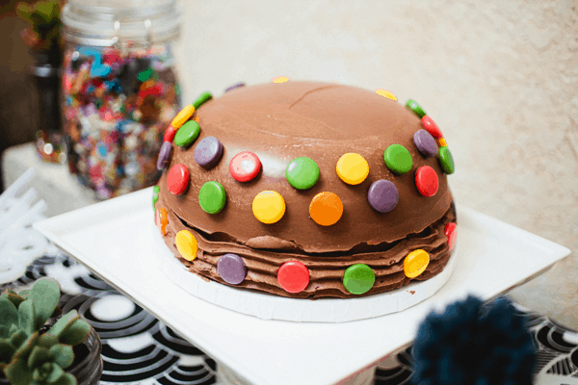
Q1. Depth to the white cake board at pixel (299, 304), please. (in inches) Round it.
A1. 22 inches.

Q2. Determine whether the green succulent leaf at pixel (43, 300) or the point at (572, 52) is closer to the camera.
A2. The green succulent leaf at pixel (43, 300).

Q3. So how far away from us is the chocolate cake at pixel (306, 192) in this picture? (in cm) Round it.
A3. 55 centimetres.

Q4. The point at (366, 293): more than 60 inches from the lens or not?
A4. No.

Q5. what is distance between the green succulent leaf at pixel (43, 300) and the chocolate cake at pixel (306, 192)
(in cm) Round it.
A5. 19 centimetres.

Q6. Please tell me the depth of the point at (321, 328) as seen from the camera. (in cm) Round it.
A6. 56 centimetres.

